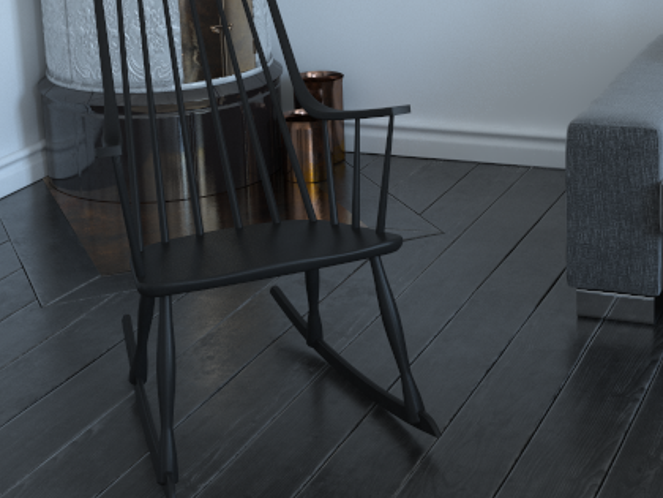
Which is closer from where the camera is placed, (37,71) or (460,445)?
(460,445)

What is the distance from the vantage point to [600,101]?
10.7ft

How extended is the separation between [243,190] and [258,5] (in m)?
0.57

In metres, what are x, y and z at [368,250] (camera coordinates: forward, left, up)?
(2.69, -0.07, 0.00)

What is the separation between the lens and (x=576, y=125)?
3132 mm

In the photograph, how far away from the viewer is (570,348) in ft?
10.3

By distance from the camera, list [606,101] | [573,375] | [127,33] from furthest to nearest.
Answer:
[127,33]
[606,101]
[573,375]

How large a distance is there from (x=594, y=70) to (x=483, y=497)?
2.01m

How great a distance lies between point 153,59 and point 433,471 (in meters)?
1.91

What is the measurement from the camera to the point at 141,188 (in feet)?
14.0

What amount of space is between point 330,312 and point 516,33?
53.1 inches

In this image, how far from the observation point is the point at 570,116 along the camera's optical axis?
4.35 meters

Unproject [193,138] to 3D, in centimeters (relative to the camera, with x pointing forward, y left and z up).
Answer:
(425, 41, 34)

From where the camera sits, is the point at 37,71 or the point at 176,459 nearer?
the point at 176,459

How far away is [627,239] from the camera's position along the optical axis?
3167mm

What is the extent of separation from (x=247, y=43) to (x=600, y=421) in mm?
1951

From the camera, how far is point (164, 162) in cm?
425

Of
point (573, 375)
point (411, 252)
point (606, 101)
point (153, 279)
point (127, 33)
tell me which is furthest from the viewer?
point (127, 33)

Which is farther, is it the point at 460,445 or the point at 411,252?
the point at 411,252

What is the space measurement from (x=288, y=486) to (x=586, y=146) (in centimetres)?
103

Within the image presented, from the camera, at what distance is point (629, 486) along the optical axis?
259cm

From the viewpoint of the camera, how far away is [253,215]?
4.13 m

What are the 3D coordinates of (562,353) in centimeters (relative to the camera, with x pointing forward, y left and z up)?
(313, -52, -23)
